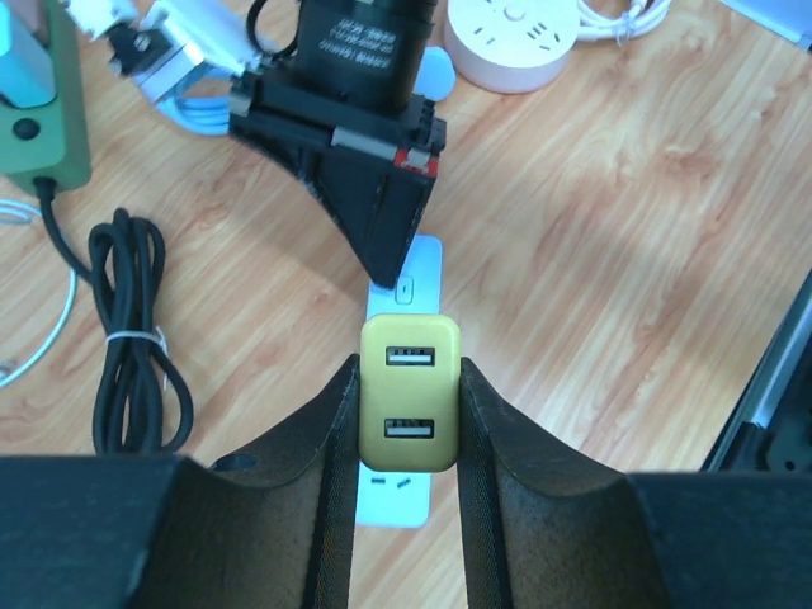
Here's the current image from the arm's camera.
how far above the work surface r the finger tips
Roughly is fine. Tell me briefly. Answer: The fingertips are 7 in off the work surface.
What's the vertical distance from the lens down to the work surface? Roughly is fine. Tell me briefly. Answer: The lens's height over the work surface is 13 in.
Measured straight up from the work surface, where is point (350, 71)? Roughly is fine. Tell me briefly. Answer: Measured up from the work surface, point (350, 71) is at 6 in.
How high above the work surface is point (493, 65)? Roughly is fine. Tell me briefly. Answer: Relative to the work surface, the height of point (493, 65) is 1 in.
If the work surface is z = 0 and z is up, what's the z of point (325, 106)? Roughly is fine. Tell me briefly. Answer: Relative to the work surface, the height of point (325, 106) is 5 in.
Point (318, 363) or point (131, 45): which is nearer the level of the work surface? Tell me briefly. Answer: The one that's lower is point (318, 363).
